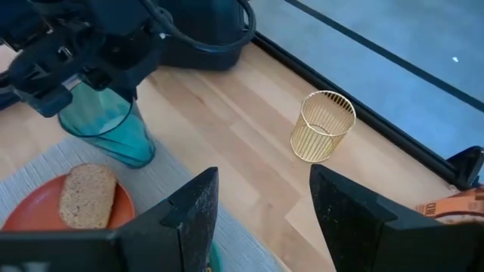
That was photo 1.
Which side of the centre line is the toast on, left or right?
Left
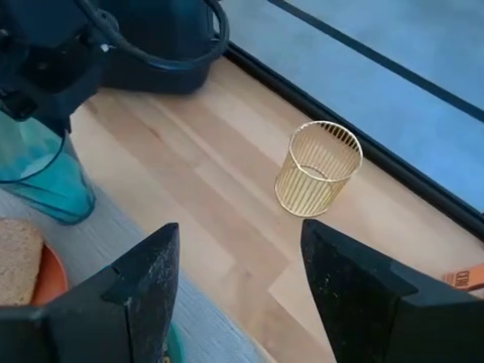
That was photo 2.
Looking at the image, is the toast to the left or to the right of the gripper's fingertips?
Left
